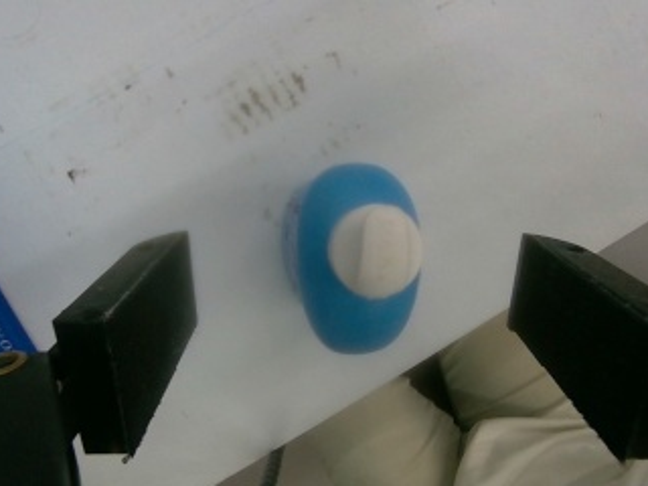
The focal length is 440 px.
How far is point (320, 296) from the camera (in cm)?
17.5
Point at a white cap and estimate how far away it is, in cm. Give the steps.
Position in the image: (375, 250)
Edges: (343, 217), (409, 283)
Size in the image = sqrt((409 - 343)^2 + (283 - 217)^2) = 93 px
True size: about 3.2 cm
Distance = focal length * true size / size in the image = 440 * 3.2 / 93 = 15.1 cm
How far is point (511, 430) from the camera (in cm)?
46.4
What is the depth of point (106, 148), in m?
0.319
